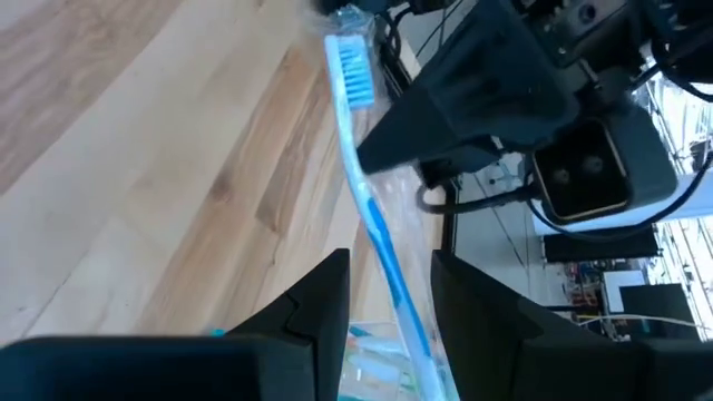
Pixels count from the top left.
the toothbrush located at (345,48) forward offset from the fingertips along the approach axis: 7.2 cm
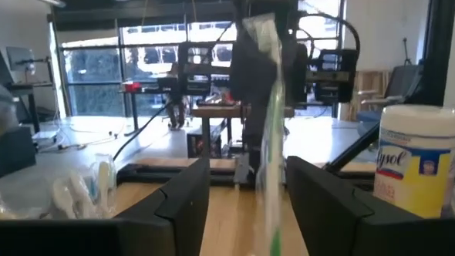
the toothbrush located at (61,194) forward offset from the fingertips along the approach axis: 12.5 cm
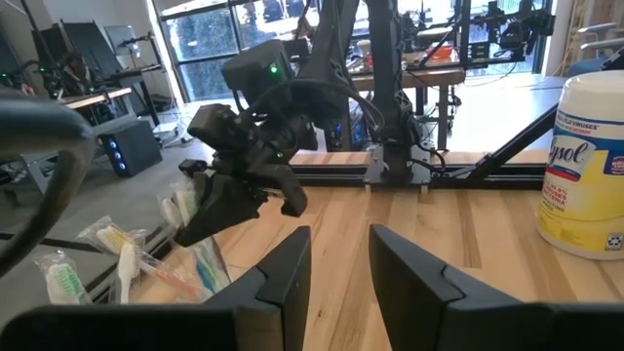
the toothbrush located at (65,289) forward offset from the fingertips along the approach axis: 10.5 cm
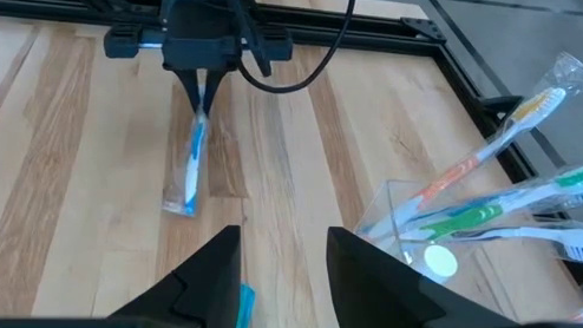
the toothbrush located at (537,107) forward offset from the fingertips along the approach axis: 16.2 cm
